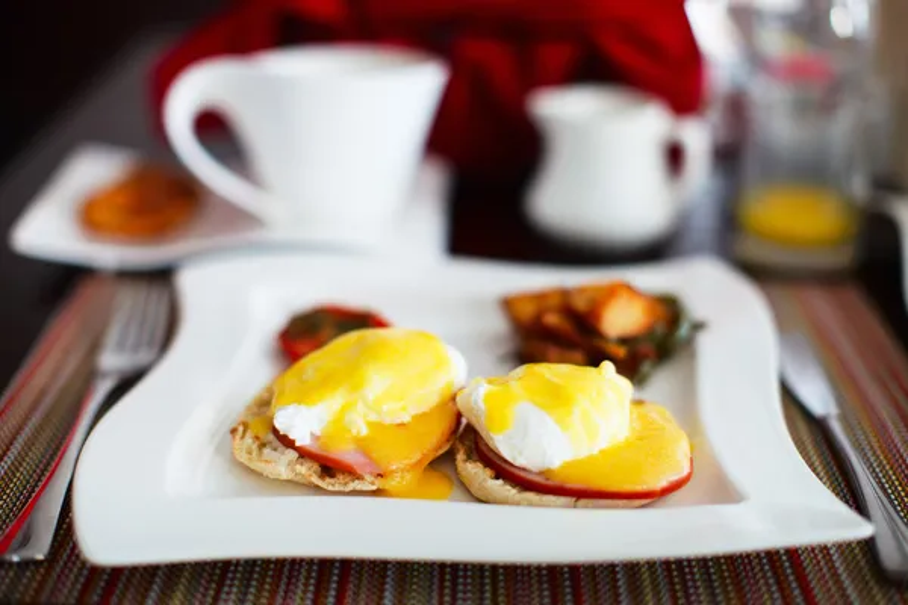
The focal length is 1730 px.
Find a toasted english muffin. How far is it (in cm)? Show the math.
Position in the image: (291, 459)
Endpoints: (230, 434), (433, 459)
Size in the image = sqrt((433 - 230)^2 + (459 - 434)^2) = 205 px
Physical size: about 7.7 cm
Distance = focal length * physical size / size in the image = 1730 * 7.7 / 205 = 65.0 cm
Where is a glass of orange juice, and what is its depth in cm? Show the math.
Position in the image: (802, 162)
Endpoints: (795, 268), (810, 47)
Size in the image = sqrt((810 - 795)^2 + (268 - 47)^2) = 222 px
Physical size: about 11.4 cm
Distance = focal length * physical size / size in the image = 1730 * 11.4 / 222 = 88.8 cm
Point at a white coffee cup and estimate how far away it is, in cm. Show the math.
Position in the image: (312, 132)
Endpoints: (167, 129), (424, 138)
Size in the image = sqrt((424 - 167)^2 + (138 - 129)^2) = 257 px
Physical size: about 13.0 cm
Distance = focal length * physical size / size in the image = 1730 * 13.0 / 257 = 87.5 cm
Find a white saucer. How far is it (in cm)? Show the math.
Position in the image: (206, 229)
Endpoints: (18, 220), (445, 223)
Size in the image = sqrt((445 - 18)^2 + (223 - 220)^2) = 427 px
Physical size: about 22.4 cm
Distance = focal length * physical size / size in the image = 1730 * 22.4 / 427 = 90.8 cm
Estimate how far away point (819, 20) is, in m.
0.880
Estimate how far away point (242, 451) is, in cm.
66.4
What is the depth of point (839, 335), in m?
0.810
